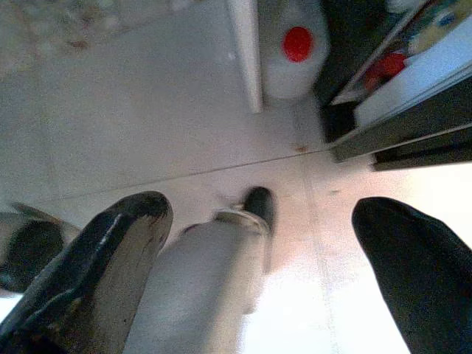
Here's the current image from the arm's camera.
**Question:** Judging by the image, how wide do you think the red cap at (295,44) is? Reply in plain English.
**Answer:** My estimate is 1.6 inches.

